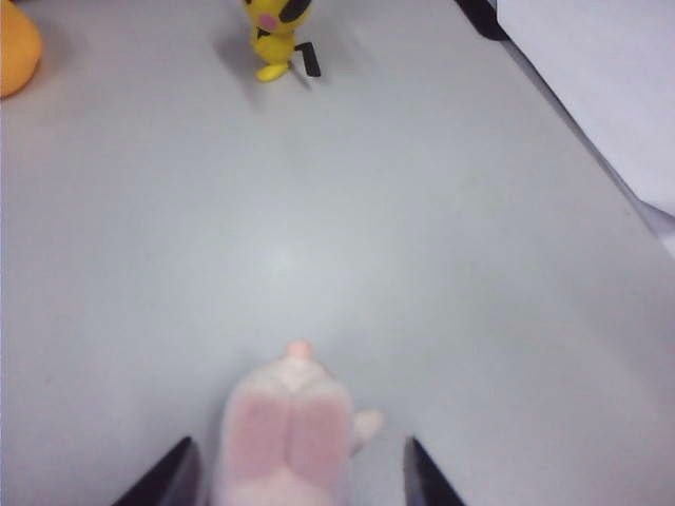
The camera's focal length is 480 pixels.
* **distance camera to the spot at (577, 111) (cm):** 23.7
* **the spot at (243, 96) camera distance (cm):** 21.5
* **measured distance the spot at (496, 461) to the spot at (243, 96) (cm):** 17.5
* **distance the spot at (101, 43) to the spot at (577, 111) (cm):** 22.8
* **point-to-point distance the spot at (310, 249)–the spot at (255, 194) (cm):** 3.2
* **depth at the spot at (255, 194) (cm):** 18.5
